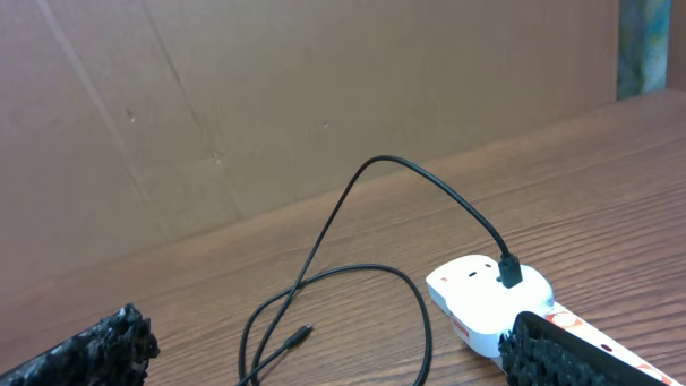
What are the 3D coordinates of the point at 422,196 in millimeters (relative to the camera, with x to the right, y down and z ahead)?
(117, 5, 542)

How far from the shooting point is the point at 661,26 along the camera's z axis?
584 millimetres

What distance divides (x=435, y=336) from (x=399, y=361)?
1.51 inches

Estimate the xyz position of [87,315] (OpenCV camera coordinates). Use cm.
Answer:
(-37.4, 17.9, 52.4)

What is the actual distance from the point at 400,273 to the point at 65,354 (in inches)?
14.04

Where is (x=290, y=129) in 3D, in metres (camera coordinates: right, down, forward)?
(-0.087, -0.105, 0.608)

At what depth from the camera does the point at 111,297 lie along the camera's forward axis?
21.81 inches

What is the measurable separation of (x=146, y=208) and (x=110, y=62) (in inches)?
9.71

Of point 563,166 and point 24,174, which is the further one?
point 24,174

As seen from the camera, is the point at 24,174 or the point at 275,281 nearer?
the point at 275,281

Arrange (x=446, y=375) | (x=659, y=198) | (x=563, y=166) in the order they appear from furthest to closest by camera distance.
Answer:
1. (x=563, y=166)
2. (x=659, y=198)
3. (x=446, y=375)

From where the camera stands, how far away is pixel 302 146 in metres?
0.62

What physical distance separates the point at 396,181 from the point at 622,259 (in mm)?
333

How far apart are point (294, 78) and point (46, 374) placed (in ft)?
1.84

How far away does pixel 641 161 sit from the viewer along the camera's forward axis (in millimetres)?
455

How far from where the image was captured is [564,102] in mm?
621

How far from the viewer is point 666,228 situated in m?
0.35

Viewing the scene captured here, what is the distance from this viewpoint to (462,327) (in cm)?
26.6

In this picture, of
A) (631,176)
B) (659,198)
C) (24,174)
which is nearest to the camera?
(659,198)

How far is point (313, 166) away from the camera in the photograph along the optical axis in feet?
2.08

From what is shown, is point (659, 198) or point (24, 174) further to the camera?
point (24, 174)

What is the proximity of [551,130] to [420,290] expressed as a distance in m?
0.40

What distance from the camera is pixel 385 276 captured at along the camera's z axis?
0.41 m
